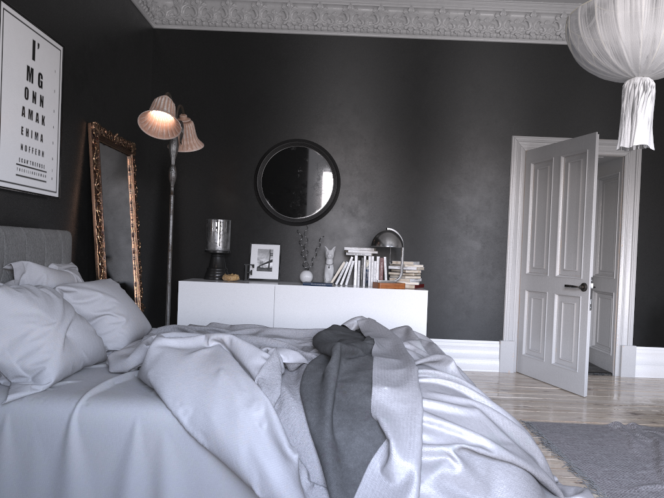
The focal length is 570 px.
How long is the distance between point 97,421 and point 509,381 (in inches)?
172

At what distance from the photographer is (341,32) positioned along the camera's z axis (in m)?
6.09

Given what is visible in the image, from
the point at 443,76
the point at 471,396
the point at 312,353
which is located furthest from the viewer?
the point at 443,76

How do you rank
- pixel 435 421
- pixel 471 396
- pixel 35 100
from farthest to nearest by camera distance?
pixel 35 100 > pixel 471 396 > pixel 435 421

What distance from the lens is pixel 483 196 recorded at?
616 cm

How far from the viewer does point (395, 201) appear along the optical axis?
243 inches

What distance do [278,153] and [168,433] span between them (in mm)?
4216

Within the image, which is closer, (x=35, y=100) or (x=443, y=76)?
(x=35, y=100)

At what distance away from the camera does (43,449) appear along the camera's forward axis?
7.63ft

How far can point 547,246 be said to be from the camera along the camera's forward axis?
5.77m

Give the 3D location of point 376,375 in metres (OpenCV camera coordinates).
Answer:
(0.19, 0.50, 2.48)

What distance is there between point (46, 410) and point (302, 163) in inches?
166

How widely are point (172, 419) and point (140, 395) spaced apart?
0.21 m

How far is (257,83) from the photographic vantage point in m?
6.14

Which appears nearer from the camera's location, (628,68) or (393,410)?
(393,410)

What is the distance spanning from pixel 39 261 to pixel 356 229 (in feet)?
11.0

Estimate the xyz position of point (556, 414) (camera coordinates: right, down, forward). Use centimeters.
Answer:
(178, 122, 456)

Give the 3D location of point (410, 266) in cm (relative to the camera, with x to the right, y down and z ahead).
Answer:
(79, 6, 580)

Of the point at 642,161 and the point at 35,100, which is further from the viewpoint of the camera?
the point at 642,161

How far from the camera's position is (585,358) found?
5161 mm

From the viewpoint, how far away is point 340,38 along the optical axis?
6.13m

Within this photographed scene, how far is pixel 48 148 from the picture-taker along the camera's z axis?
388 centimetres

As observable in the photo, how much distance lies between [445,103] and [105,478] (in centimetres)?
507
